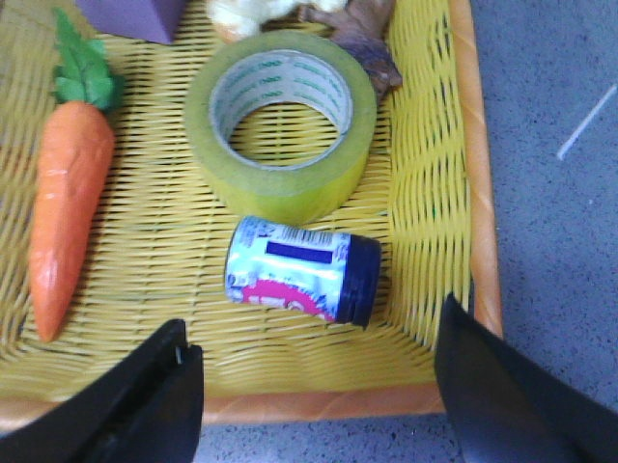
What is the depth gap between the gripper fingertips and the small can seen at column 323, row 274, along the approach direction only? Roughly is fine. 12 cm
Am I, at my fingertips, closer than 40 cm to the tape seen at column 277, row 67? yes
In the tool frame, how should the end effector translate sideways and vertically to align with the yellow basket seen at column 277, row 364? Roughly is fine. left: 2 cm; down: 8 cm
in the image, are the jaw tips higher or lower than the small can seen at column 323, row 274 lower
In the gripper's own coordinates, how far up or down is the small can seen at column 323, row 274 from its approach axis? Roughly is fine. down: 4 cm
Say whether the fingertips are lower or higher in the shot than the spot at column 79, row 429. higher
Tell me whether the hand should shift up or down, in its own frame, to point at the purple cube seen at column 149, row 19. up
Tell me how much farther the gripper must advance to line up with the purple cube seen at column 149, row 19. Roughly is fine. 25 cm
